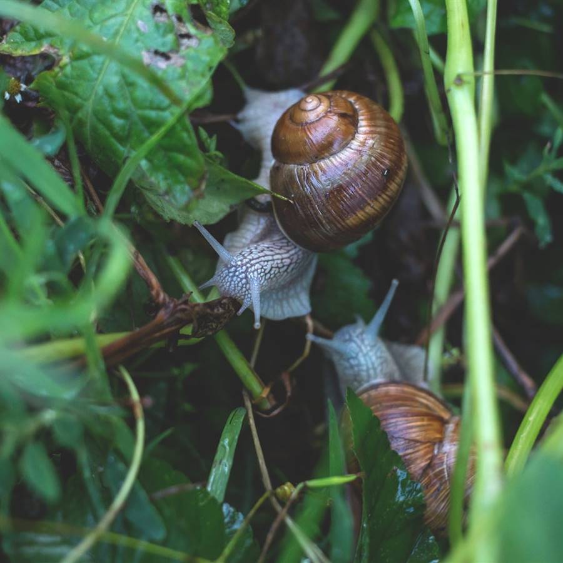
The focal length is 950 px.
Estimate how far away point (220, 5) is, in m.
0.22
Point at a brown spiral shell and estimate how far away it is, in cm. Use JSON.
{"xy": [335, 169], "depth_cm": 22.3}
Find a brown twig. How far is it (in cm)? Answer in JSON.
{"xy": [171, 326], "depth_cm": 20.0}
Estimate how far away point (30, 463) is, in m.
0.16
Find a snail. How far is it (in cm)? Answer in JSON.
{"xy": [401, 408], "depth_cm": 23.2}
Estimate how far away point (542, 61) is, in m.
0.28
